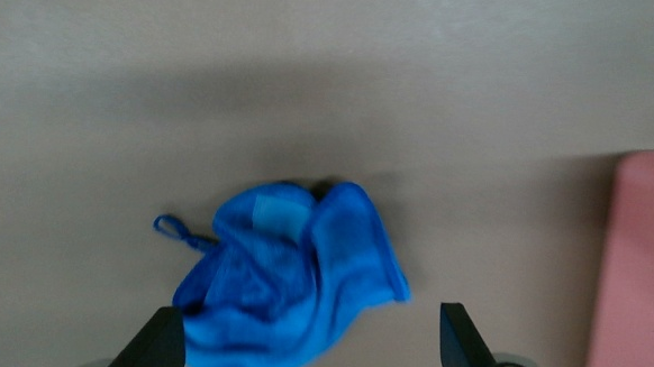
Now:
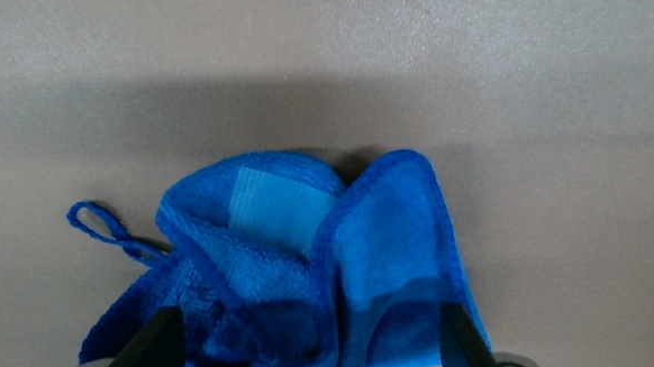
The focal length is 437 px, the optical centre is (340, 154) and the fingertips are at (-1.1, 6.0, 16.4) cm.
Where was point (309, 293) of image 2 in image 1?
[299, 263]
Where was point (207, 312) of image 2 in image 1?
[241, 277]
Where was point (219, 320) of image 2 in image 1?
[248, 281]
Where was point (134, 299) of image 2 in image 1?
[198, 273]
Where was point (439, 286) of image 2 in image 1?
[376, 257]
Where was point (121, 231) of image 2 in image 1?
[185, 232]
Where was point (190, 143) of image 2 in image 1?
[225, 178]
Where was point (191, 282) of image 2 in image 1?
[231, 260]
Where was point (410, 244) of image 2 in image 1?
[357, 233]
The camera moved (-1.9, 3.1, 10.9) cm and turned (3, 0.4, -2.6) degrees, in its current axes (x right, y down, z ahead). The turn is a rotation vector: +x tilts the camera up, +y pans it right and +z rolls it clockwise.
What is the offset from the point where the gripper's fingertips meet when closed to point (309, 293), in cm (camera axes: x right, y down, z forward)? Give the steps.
Same point in image 1: (299, 263)
Lens distortion: small
Corrected for the turn = (299, 263) rotated by (-3, -0.4, 2.6) degrees = (290, 286)
Shift in x = 290 - 309 = -19 px
Pixels from centre = 290 - 340 = -50 px
Depth = (focal length × move right - pixels from centre × move ahead) / shift = (437 × (-1.9) - (-50) × 10.9) / (-19) = (-830.3 - (-545)) / (-19) = -285.3 / (-19) = 15.0 cm
Right of the camera = (x - centre x) × depth / focal length = (309 - 340) × 15.0 / 437 = -1.1 cm
Down from the camera = (y - centre y) × depth / focal length = (293 - 154) × 15.0 / 437 = 4.8 cm
Offset = (right, down, depth) - fingertips = (-1.1, 4.8, 15.0) - (-1.1, 6.0, 16.4) = (0.0, -1.2, -1.4) cm
Between the fingers? maybe
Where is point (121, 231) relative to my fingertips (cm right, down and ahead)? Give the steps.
Same point in image 1: (185, 232)
Lens distortion: small
Corrected for the turn = (185, 232) rotated by (-3, -0.4, 2.6) degrees = (176, 249)
Shift in x = 176 - 121 = 55 px
Pixels from centre = 176 - 340 = -164 px
Depth = (focal length × move right - pixels from centre × move ahead) / shift = (437 × (-1.9) - (-164) × 10.9) / 55 = (-830.3 - (-1787.6)) / 55 = 957.3 / 55 = 17.4 cm
Right of the camera = (x - centre x) × depth / focal length = (121 - 340) × 17.4 / 437 = -8.7 cm
Down from the camera = (y - centre y) × depth / focal length = (231 - 154) × 17.4 / 437 = 3.1 cm
Offset = (right, down, depth) - fingertips = (-8.7, 3.1, 17.4) - (-1.1, 6.0, 16.4) = (-7.6, -2.9, 1.0) cm
Between the fingers? no
